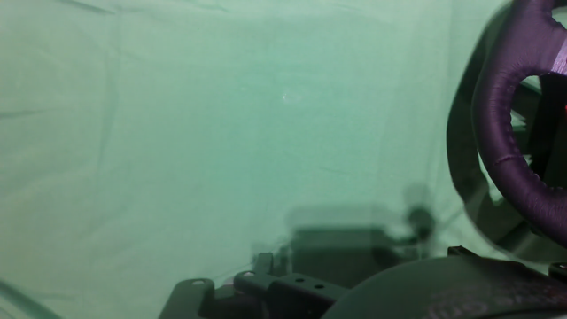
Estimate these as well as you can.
Prompt: Find the depth of point <162, 182>. (in inches)
Response: 16.8 inches from the camera.

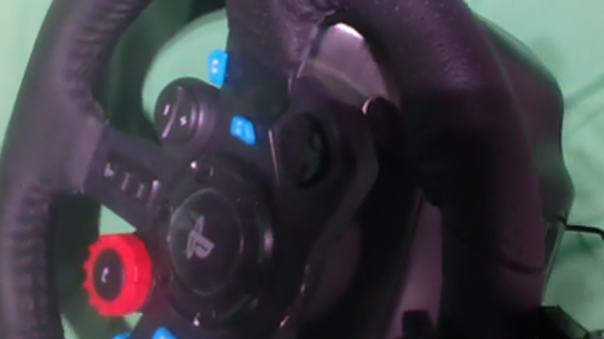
Prompt: Find the depth of point <590, 5>. (in inches)
Response: 17.9 inches from the camera.

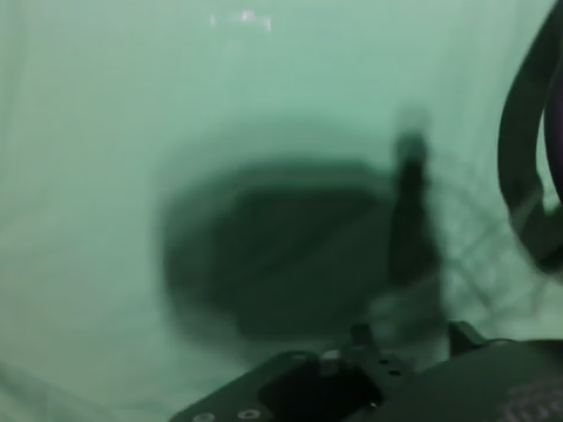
Prompt: Find the depth of point <298, 134>. (in inches)
Response: 15.8 inches from the camera.

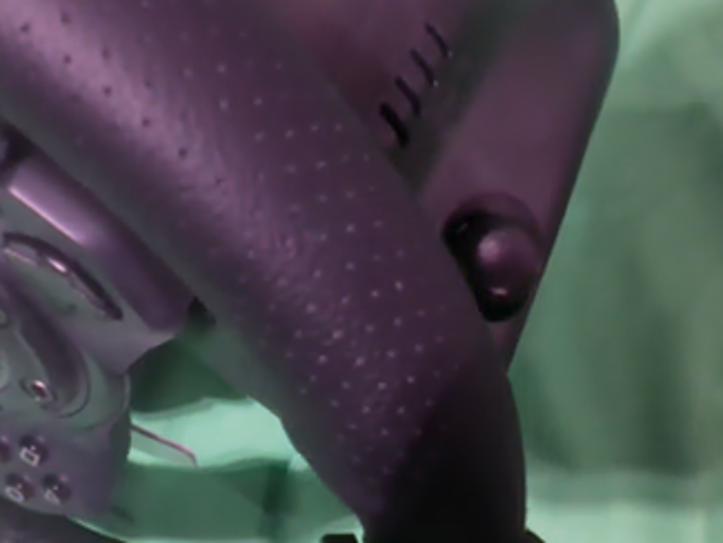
Prompt: Find the depth of point <612, 103>. (in inches)
Response: 16.1 inches from the camera.

